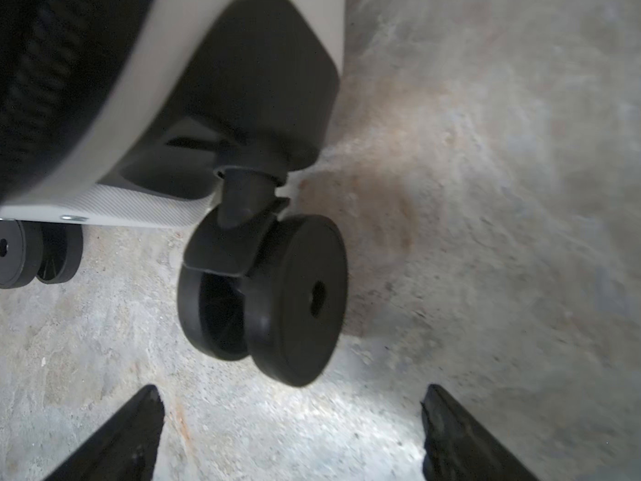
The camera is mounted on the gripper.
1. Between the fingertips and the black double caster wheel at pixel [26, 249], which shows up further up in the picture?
The black double caster wheel at pixel [26, 249].
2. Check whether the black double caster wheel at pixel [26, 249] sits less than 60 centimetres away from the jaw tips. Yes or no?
Yes.
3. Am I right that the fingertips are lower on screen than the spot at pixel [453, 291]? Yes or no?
Yes.
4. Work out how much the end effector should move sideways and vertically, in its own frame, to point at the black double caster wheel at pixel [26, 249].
18.6 centimetres to the left, 2.9 centimetres down.
